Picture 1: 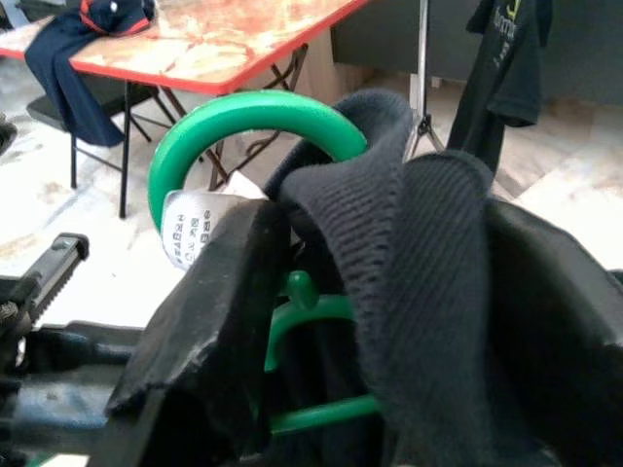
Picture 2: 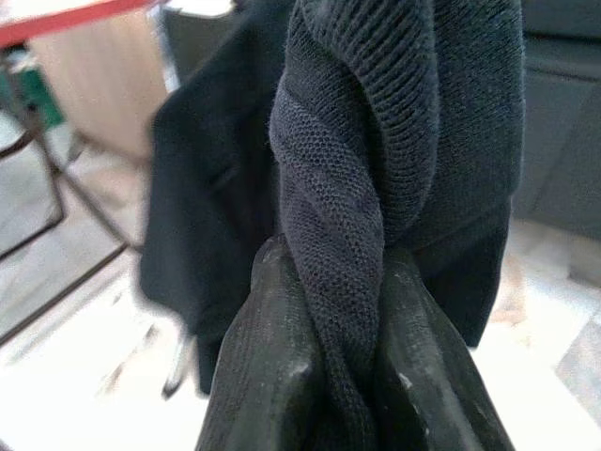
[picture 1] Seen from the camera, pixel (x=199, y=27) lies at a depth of 89 cm.
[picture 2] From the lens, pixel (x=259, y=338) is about 6 cm away.
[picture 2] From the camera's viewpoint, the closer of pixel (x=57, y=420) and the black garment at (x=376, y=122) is the black garment at (x=376, y=122).
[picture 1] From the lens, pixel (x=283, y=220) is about 9 cm away.
